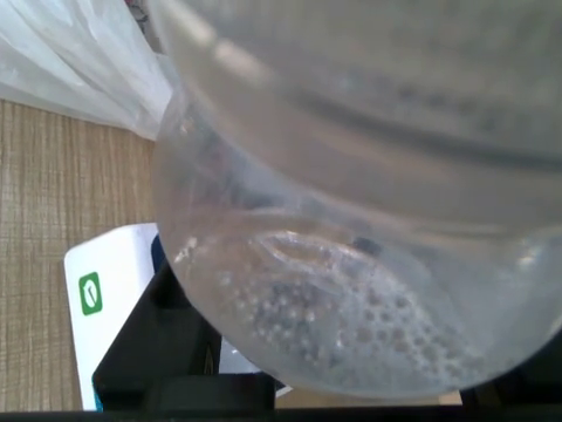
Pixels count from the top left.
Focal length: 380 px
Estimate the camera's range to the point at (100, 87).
The depth is 0.19 m.
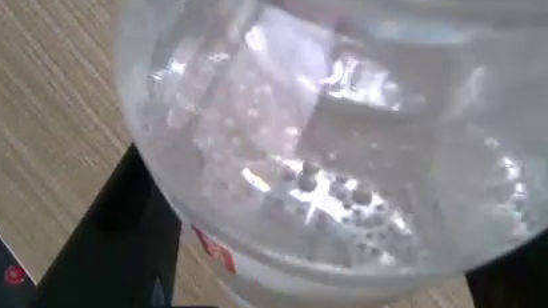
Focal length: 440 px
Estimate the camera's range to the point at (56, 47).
The depth is 0.21 m.
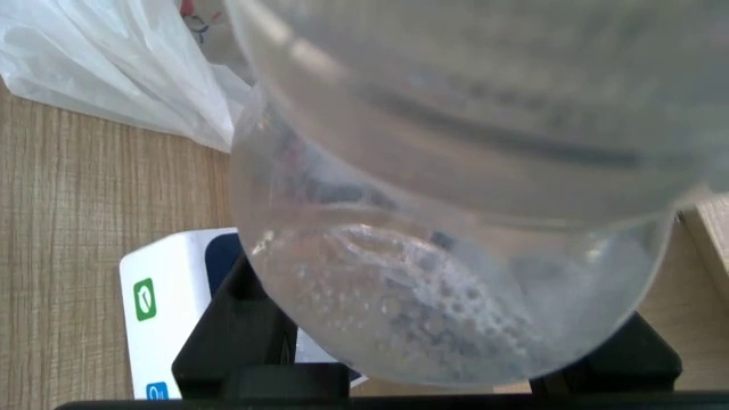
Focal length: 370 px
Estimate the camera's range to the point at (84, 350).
The depth is 0.17 m.
